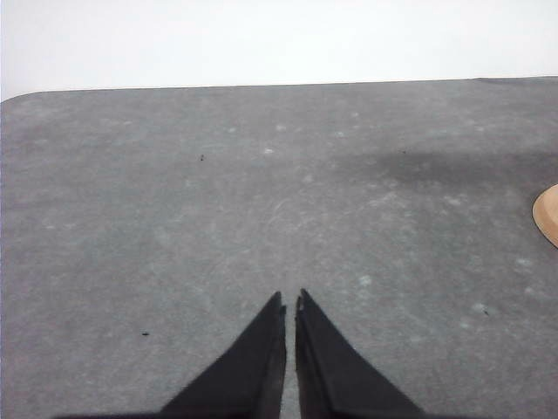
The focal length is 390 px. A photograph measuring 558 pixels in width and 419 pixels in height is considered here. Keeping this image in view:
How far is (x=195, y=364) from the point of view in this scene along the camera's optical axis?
0.764ft

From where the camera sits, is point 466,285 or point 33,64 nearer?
point 466,285

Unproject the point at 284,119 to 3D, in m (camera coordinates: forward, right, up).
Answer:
(0.562, -0.008, 0.127)

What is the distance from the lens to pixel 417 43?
67.5 centimetres

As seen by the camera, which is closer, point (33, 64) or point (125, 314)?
point (125, 314)

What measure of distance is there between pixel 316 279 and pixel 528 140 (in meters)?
0.371

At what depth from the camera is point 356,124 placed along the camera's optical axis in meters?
0.544

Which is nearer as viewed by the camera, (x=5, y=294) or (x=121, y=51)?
(x=5, y=294)

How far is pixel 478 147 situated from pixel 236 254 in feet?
1.095

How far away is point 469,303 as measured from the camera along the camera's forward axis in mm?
271

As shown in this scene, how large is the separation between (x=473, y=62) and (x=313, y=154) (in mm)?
422

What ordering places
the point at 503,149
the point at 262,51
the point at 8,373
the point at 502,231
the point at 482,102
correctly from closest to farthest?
the point at 8,373, the point at 502,231, the point at 503,149, the point at 482,102, the point at 262,51

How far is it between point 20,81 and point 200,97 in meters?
0.304

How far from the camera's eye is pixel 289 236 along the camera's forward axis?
1.095 feet

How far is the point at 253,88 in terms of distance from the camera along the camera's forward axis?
68.6 cm

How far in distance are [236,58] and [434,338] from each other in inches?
22.22

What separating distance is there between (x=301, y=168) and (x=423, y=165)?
0.135m

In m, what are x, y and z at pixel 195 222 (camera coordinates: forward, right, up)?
(0.354, -0.084, -0.012)

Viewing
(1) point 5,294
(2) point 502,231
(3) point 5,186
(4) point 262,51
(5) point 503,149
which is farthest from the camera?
(4) point 262,51

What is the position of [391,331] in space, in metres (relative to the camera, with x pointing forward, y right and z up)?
(0.251, 0.064, -0.077)

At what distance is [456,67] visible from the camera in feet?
2.309

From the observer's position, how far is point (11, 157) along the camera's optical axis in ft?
1.528

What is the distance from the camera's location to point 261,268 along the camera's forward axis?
301mm
